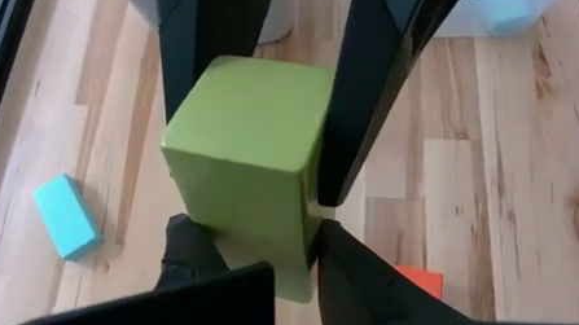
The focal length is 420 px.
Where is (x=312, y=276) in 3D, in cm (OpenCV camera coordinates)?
(0.6, 2.8, 10.2)

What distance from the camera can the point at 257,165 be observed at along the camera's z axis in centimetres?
7.5

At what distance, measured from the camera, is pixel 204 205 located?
3.43 inches

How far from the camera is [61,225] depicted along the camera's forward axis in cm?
30.1

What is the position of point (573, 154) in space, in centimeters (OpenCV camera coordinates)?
(20.4, -0.5, 30.6)

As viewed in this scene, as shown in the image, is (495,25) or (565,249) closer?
(565,249)

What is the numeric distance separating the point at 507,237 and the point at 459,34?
166 millimetres

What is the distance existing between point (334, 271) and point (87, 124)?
32.1cm

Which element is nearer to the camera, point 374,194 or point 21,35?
point 374,194

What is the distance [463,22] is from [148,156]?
27.1cm

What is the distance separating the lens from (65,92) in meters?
0.357

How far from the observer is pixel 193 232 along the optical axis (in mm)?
86

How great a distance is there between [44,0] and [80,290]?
0.280 metres

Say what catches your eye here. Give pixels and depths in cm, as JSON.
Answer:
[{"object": "blue block", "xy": [66, 215], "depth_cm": 30.3}]

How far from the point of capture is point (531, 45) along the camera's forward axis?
13.38 inches

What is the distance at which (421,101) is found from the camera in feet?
1.085

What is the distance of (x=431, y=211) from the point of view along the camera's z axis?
0.985 ft

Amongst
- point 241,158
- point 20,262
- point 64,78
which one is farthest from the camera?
point 64,78
